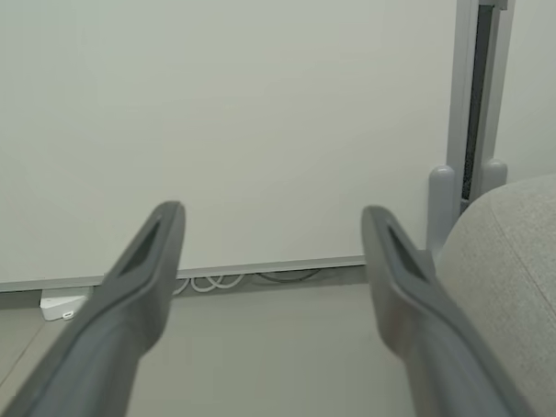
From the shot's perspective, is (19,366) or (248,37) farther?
(19,366)

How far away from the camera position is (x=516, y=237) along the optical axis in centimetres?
37.4

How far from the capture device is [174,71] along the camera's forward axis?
2.076ft

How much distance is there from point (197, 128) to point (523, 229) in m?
0.464

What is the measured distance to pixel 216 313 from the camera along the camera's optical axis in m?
0.822

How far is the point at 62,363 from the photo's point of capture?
6.7 centimetres

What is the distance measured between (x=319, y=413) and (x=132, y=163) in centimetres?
46.0

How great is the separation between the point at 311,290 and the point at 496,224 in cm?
48.7

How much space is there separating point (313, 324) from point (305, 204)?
20.8 centimetres

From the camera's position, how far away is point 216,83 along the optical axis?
0.641 metres

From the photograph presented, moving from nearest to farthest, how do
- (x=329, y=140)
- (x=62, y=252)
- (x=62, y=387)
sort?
(x=62, y=387) → (x=329, y=140) → (x=62, y=252)

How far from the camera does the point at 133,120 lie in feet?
2.198

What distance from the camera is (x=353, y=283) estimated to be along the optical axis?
2.811ft

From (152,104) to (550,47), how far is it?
572 mm

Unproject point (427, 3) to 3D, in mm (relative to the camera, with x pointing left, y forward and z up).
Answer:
(-198, 584, 272)

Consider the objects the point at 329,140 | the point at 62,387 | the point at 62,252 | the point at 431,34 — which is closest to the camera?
the point at 62,387

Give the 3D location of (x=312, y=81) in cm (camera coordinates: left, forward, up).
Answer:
(-4.8, 63.9, 18.2)

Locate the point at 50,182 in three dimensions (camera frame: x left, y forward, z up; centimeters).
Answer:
(36.8, 72.3, 4.3)

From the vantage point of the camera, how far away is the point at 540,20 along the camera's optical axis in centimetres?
59.6

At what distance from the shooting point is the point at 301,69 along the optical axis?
0.629 meters

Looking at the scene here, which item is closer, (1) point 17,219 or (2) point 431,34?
(2) point 431,34

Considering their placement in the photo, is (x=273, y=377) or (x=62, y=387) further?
(x=273, y=377)

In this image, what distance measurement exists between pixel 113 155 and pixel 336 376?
0.478 meters
